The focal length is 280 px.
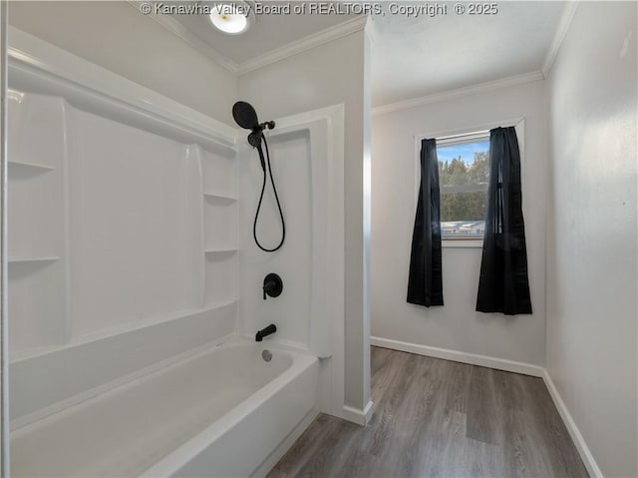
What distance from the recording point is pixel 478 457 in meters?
1.43

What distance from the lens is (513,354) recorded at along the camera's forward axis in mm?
2338

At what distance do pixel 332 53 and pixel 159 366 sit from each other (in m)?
2.15

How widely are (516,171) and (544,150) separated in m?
0.24

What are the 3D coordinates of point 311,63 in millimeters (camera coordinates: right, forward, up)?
(-50, 1854, 1168)

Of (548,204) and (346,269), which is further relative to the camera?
(548,204)

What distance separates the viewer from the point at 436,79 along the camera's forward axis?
234cm

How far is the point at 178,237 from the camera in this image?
5.64 ft

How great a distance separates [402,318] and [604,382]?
162cm

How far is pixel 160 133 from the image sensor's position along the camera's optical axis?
1.60 meters

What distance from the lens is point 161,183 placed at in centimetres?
163

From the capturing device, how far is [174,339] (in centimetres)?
166

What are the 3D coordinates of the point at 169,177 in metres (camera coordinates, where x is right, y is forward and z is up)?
(-0.89, 1.67, 0.37)

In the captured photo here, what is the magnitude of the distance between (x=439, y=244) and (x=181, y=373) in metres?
2.26

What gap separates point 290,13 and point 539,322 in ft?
9.39

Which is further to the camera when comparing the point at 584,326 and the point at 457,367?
the point at 457,367

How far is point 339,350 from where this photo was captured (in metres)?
1.73

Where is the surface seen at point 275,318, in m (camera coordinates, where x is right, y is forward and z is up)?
(-0.30, 1.94, -0.55)

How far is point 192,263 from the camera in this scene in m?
1.79

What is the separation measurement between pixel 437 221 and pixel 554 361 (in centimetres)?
133

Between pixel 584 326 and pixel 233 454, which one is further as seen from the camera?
pixel 584 326

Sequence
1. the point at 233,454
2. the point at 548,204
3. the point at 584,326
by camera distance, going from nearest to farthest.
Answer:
1. the point at 233,454
2. the point at 584,326
3. the point at 548,204

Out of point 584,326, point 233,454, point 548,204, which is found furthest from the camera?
point 548,204
